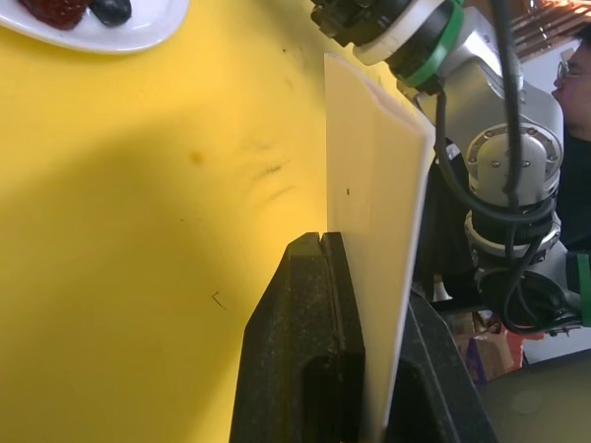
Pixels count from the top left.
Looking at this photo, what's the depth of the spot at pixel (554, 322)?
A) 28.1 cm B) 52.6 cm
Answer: A
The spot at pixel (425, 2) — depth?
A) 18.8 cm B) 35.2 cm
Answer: A
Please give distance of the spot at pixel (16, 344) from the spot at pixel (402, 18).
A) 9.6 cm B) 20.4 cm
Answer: B
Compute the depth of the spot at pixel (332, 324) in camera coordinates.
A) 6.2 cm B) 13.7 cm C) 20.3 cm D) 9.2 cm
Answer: A
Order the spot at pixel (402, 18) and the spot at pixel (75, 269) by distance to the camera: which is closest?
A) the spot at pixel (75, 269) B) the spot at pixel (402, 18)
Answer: A
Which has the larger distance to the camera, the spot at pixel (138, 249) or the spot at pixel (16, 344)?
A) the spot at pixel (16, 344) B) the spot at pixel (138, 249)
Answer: B
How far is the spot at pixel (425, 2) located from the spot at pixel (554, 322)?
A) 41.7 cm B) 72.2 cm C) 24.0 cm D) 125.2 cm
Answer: C
